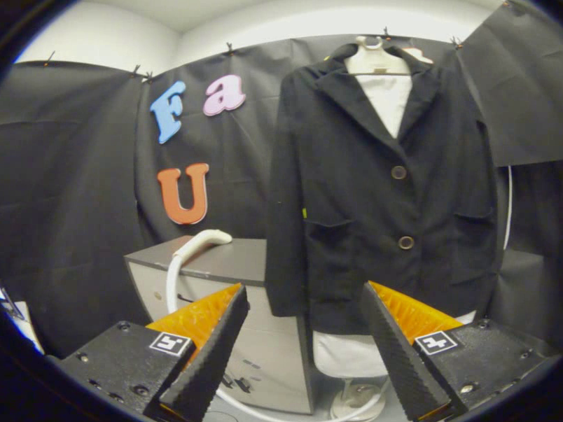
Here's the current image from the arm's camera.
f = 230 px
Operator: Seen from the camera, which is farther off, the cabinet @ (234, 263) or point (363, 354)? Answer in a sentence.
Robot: Of the cabinet @ (234, 263) and point (363, 354), the more remote from the camera is the cabinet @ (234, 263).
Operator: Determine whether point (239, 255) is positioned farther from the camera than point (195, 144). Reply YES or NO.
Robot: NO
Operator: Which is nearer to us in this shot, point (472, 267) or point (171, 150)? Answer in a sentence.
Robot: Of point (171, 150) and point (472, 267), the one nearer the lens is point (472, 267).
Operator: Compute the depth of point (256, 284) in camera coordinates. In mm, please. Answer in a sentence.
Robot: Point (256, 284) appears at a camera distance of 403 millimetres.
